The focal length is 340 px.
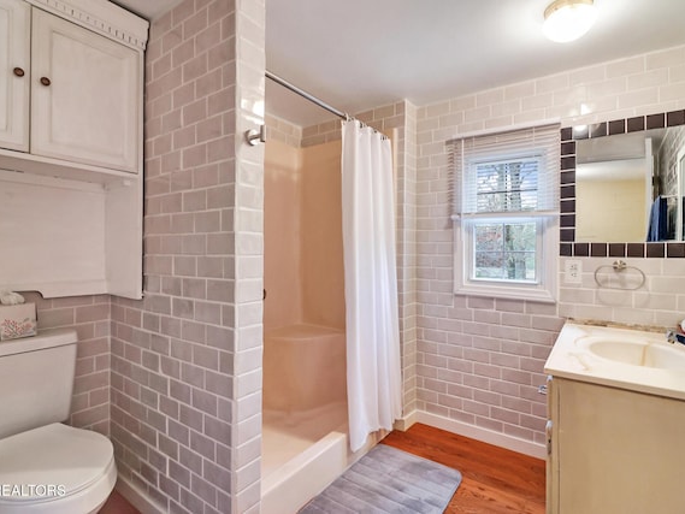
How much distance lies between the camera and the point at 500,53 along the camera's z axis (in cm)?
189

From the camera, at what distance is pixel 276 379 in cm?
251

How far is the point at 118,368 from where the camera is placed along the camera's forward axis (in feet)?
6.09

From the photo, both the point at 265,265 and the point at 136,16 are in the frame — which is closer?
the point at 136,16

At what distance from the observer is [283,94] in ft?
7.86

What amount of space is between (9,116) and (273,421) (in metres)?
2.13

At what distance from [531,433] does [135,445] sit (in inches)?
90.8

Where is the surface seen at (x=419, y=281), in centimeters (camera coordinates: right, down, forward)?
(59, 18, 262)

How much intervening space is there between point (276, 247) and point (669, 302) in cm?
253

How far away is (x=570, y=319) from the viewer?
81.8 inches

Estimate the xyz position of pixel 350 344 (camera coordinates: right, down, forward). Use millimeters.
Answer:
(50, 522, 2041)

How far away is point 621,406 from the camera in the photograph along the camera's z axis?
119 centimetres

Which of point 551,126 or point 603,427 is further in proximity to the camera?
point 551,126

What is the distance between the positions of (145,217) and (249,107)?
2.66 ft

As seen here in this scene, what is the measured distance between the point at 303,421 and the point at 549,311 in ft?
5.79

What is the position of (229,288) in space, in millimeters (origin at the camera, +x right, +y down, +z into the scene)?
(-428, 118, 1298)

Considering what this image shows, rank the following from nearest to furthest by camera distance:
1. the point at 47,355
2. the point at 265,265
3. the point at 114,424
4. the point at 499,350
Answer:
the point at 47,355, the point at 114,424, the point at 499,350, the point at 265,265

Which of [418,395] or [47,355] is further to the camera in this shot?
[418,395]

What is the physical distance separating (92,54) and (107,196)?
686mm

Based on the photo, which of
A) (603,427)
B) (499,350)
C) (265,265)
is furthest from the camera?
(265,265)

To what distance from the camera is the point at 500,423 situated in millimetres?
2303

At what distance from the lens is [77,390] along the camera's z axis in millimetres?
1792

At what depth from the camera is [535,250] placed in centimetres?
224
